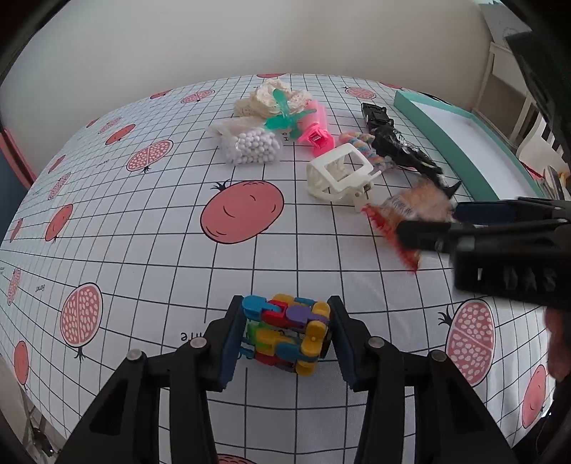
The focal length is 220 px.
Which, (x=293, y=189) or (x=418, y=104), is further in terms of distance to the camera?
(x=418, y=104)

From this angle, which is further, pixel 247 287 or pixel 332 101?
pixel 332 101

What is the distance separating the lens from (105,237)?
0.535 feet

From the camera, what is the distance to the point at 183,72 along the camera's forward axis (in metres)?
0.427

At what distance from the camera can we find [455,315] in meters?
0.117

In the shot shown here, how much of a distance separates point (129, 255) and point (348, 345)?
0.576 feet

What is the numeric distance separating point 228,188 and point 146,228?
8.2cm

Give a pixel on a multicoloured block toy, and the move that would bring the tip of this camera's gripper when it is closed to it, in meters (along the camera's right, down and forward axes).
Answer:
(287, 334), offset (0.002, 0.006, -0.034)

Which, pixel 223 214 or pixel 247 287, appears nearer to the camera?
pixel 247 287

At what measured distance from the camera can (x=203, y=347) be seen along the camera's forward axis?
7.2cm

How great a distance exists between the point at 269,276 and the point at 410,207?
0.356ft

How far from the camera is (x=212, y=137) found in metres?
0.237

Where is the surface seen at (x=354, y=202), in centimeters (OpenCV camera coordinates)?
(5.6, -3.5, 17.0)

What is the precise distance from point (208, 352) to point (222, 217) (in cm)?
11.6

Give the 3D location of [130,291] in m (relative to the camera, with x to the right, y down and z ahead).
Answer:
(-0.117, 0.034, 0.135)

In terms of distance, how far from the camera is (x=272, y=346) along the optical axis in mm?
92

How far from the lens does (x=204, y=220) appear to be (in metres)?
0.167

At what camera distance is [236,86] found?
351 millimetres
